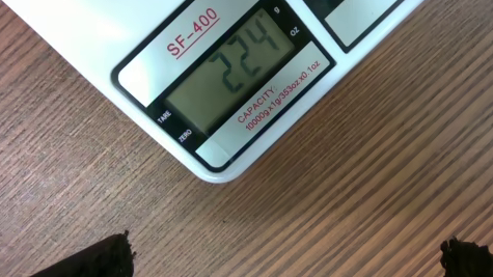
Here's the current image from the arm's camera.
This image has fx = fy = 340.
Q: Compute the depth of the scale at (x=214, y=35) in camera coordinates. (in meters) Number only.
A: 0.125
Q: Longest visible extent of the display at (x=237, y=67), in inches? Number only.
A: 2.0
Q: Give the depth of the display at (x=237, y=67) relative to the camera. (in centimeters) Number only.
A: 13.0
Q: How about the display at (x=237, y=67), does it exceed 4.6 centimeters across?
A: no
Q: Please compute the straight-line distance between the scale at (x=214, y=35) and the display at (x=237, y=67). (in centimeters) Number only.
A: 1.4
